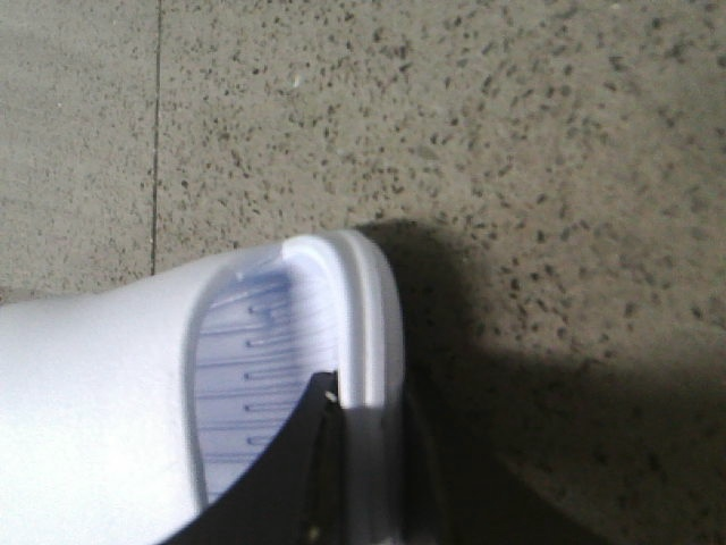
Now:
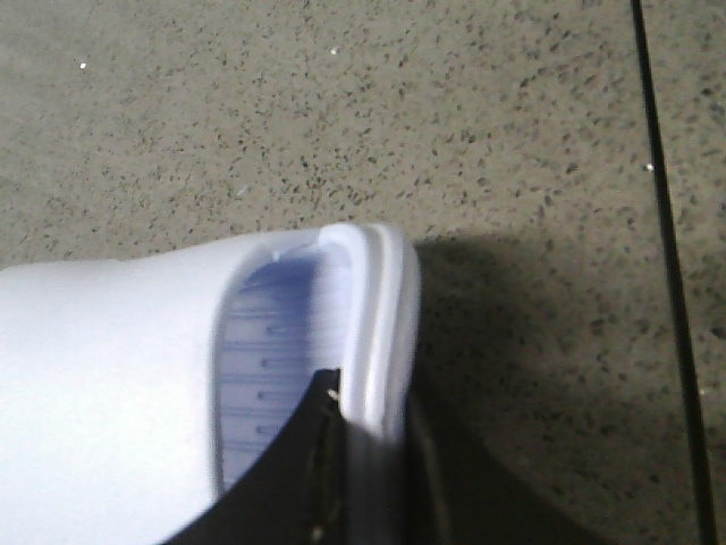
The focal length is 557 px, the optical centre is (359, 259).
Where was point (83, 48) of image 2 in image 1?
out of view
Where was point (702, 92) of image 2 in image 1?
hidden
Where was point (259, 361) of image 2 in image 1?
moved
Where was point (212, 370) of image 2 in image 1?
moved
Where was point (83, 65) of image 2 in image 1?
out of view
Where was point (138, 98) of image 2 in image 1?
out of view
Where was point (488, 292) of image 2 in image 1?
hidden
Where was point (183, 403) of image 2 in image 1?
moved
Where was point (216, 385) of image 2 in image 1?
moved
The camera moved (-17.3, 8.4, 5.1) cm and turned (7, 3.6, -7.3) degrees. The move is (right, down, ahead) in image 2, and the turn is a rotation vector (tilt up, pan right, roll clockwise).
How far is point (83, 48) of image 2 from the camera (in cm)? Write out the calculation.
Same point in image 1: out of view, so can't triangulate
Estimated depth ≈ 37.0 cm
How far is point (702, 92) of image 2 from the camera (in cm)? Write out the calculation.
Same point in image 1: hidden, so can't triangulate
Estimated depth ≈ 14.1 cm
